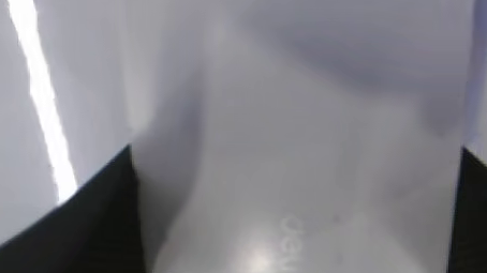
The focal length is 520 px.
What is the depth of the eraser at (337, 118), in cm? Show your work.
True size ~ 6.0 cm
Endpoints: (129, 118), (458, 118)
Apparent size = 458 - 129 = 329 px
Depth = focal length * true size / apparent size = 520 * 6.0 / 329 = 9.5 cm
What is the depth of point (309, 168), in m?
0.10
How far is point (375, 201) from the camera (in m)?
0.10
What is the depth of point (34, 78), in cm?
14.2
